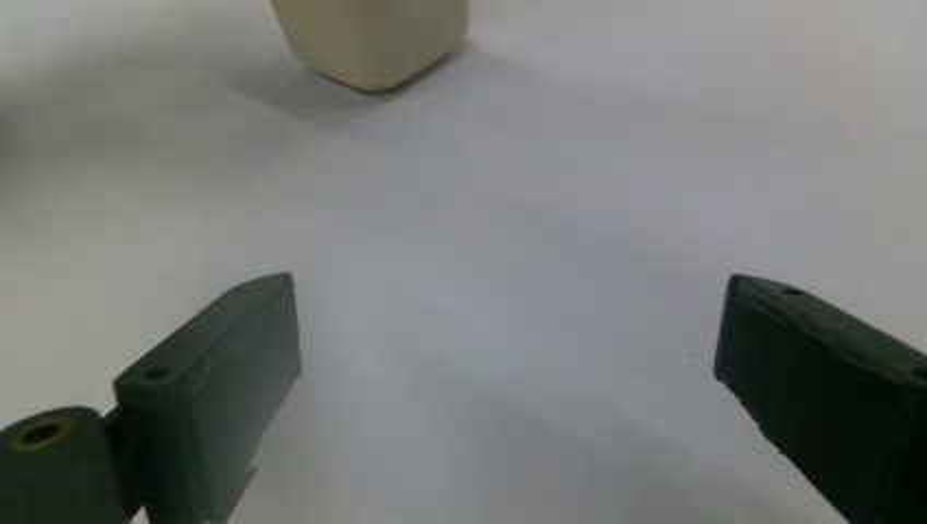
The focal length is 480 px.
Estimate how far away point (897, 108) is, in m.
0.19
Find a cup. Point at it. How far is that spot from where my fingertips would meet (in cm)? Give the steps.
Where the fingertips would meet: at (500, 289), depth: about 11.2 cm
Cup: at (374, 40), depth: about 21.3 cm
Ahead = object depth - fingertip depth = 21.3 - 11.2 = 10.1 cm
Right of the fingertips: about -4.8 cm
Down from the fingertips: about -10.6 cm
Total distance = sqrt(ahead^2 + right^2 + down^2) = sqrt(10.1^2 + (-4.8)^2 + (-10.6)^2) = 15.4 cm
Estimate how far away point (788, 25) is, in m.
0.24
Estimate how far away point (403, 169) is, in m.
0.20
